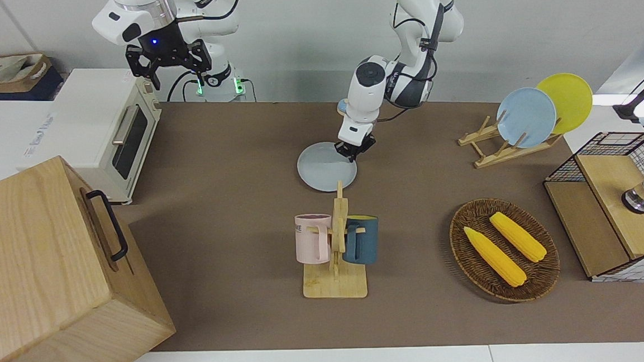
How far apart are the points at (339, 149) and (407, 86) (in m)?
0.270
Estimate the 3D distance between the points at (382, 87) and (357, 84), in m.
0.060
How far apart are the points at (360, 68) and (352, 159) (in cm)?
34.9
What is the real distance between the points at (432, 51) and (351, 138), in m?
0.289
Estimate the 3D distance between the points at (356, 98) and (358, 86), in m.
0.032
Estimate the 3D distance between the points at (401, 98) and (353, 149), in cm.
22.6
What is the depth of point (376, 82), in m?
0.792
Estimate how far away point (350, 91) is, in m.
0.839
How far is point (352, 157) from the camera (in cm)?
106.9
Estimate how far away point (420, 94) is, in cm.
85.1
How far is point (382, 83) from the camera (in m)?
0.801
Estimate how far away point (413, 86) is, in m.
0.840
